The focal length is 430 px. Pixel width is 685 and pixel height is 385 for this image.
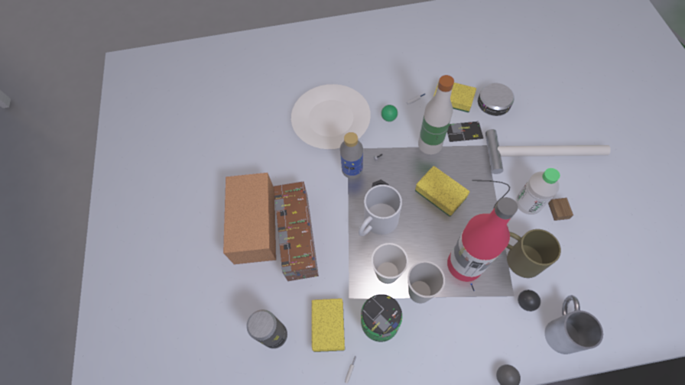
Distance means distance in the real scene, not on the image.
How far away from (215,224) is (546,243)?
0.72 m

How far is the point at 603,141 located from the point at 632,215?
19.5cm

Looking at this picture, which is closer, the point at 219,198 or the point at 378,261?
the point at 378,261

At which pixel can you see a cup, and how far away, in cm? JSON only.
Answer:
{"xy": [424, 281], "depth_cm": 89.2}

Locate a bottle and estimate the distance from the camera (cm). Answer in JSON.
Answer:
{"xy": [352, 156], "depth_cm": 93.0}

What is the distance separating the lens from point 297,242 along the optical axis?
878mm

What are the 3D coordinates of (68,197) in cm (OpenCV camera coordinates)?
(-122.2, 2.2, 189.6)

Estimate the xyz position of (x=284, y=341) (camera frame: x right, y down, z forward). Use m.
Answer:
(-0.115, 0.299, 0.850)

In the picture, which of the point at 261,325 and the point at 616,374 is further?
the point at 616,374

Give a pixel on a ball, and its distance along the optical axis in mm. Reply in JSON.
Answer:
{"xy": [508, 375], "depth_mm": 777}

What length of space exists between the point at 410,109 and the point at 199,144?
551 mm

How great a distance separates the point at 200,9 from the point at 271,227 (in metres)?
1.97

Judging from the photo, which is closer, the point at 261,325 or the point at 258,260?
the point at 261,325

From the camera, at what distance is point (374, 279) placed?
35.71 inches

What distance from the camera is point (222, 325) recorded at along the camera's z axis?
0.88 meters

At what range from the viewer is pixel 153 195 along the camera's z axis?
1.02m

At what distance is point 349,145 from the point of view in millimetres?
907

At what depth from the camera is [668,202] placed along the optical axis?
958 millimetres

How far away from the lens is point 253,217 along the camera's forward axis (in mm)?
896

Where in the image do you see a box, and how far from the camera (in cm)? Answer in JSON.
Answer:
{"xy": [295, 231], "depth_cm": 88.9}

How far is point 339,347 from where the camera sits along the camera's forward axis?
82.2cm
